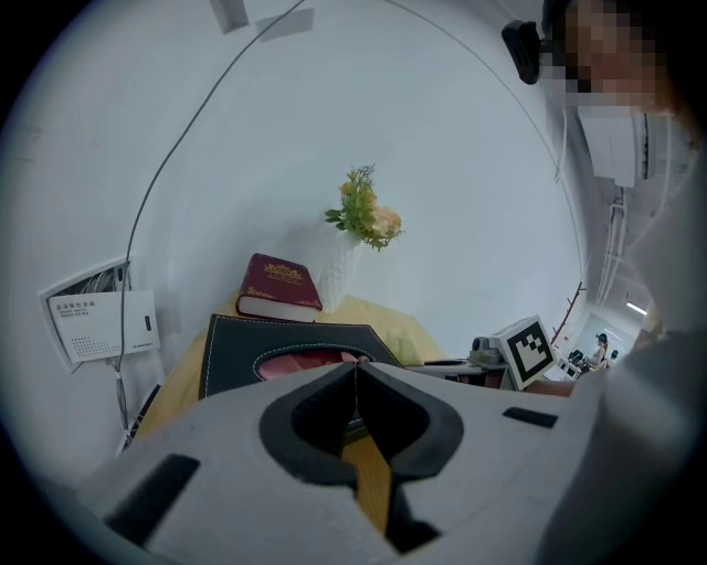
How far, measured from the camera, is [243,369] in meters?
0.10

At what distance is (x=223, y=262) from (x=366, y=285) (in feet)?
1.57

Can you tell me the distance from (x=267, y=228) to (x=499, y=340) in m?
0.56

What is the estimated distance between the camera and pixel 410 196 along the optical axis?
0.50 m

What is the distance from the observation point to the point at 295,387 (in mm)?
68

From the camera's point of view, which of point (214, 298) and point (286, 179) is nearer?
point (286, 179)

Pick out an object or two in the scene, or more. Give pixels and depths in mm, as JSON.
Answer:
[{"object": "box", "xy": [245, 345], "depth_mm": 121}]

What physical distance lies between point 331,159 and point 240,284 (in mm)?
477

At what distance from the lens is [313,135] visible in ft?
1.25

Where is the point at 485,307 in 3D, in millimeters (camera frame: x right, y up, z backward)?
(719, -141, -766)

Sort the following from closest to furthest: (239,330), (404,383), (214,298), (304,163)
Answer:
1. (404,383)
2. (239,330)
3. (304,163)
4. (214,298)

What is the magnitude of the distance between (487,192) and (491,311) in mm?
649

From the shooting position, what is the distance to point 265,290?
0.30 metres

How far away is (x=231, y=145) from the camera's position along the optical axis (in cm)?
33.0

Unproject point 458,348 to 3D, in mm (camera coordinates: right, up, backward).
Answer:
(610, -386, -834)

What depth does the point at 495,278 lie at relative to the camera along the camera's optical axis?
2.323ft

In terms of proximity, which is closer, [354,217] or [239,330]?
[239,330]

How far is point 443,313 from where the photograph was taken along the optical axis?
2.314ft
